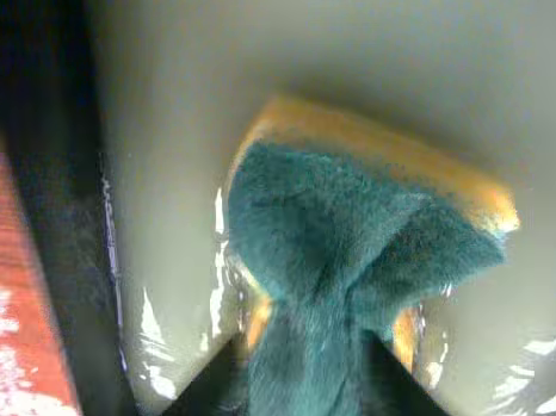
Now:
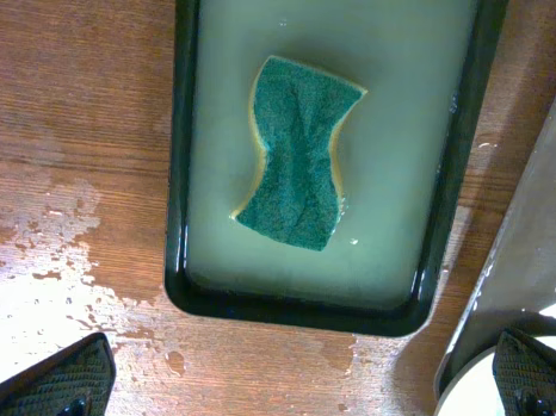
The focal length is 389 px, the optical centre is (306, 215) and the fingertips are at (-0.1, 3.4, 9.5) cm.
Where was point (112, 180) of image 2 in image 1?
[20, 276]
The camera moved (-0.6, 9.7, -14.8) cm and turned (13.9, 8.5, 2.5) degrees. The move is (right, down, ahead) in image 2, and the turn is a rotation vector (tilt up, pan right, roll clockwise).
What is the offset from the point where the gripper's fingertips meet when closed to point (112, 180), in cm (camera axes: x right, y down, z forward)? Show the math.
In image 1: (20, 276)
Lens distortion: small
Corrected for the turn = (20, 276) rotated by (-13.9, -8.5, -2.5) degrees = (-105, 413)
Shift in y = 413 - 180 = 233 px
Pixels from centre = 413 - 215 = 198 px
Depth = (focal length * move down - pixels from centre * move ahead) / shift = (389 * 9.7 - 198 * (-14.8)) / 233 = (3773.3 - (-2930.4)) / 233 = 6703.7 / 233 = 28.8 cm
Right of the camera = (x - centre x) * depth / focal length = (112 - 306) * 28.8 / 389 = -14.4 cm
Down from the camera = (y - centre y) * depth / focal length = (180 - 215) * 28.8 / 389 = -2.6 cm
Offset = (right, down, depth) - fingertips = (-14.4, -2.6, 28.8) - (-0.1, 3.4, 9.5) = (-14.3, -6.0, 19.3) cm
If I closed now, would that point be between the fingertips? no
